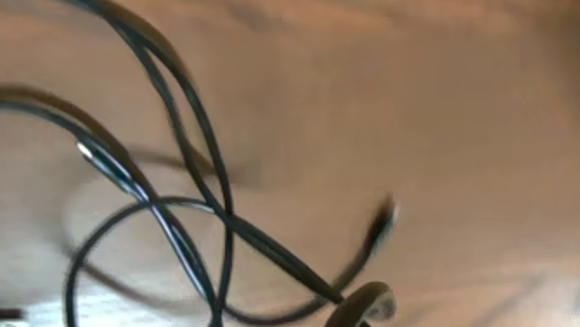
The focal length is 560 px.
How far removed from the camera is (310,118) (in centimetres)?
31.4

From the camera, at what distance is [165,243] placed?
0.286m

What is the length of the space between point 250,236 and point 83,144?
9.9 centimetres

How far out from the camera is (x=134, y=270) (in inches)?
11.06

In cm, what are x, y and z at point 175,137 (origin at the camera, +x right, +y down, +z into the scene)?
(-5.7, -1.2, 28.3)

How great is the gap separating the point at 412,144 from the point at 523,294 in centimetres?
16.0

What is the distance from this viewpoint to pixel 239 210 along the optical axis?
0.302 metres

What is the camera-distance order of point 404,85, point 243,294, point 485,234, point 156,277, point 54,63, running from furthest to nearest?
point 485,234 → point 404,85 → point 243,294 → point 156,277 → point 54,63

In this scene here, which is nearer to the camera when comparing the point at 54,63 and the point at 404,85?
the point at 54,63

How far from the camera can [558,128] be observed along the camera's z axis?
1.316 feet

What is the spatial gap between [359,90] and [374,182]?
0.055m

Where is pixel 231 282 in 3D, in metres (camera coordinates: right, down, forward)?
(-0.032, 0.066, 0.305)

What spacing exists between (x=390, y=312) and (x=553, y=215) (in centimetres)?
15.2

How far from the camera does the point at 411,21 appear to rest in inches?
13.18

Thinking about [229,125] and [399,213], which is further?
[399,213]

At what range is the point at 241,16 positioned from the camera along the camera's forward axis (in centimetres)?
29.0

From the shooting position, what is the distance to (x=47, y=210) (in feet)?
0.852

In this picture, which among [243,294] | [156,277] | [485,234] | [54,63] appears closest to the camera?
[54,63]

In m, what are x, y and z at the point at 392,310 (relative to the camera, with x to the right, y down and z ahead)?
(0.066, 0.095, 0.355)

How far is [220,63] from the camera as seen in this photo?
0.288 m

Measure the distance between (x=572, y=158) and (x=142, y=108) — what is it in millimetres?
310

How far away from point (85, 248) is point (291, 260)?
0.371 ft

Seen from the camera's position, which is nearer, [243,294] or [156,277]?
[156,277]
